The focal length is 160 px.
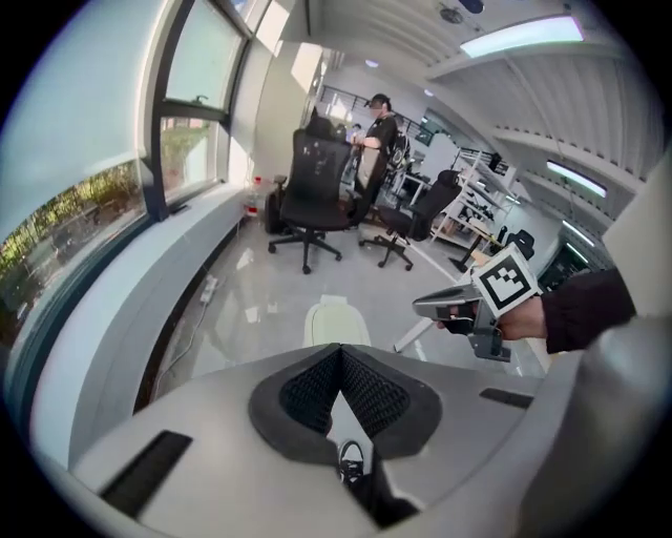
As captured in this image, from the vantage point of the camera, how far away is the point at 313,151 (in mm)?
1123

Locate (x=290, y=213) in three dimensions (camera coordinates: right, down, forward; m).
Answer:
(-0.315, -0.361, 1.001)

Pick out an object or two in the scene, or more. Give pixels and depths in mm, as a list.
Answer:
- bin (334, 322): 534 mm

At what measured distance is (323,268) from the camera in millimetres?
1363

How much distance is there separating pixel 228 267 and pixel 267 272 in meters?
0.30

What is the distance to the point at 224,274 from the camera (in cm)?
98.7

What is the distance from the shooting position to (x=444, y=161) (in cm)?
390.6

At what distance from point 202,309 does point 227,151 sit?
143.8 centimetres

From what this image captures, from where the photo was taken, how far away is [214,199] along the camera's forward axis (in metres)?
1.01

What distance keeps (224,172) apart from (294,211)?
1.05 metres

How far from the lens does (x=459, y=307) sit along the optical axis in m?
0.20

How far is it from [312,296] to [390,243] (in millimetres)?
1184

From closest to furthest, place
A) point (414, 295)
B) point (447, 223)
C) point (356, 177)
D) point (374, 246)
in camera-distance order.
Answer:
point (414, 295), point (356, 177), point (374, 246), point (447, 223)

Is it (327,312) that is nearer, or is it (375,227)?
(327,312)

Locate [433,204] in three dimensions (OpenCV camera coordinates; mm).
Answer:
(946, -634, 1380)

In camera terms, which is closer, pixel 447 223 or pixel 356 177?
pixel 356 177

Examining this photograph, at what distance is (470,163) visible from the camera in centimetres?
221.9

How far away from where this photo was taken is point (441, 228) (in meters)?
3.08
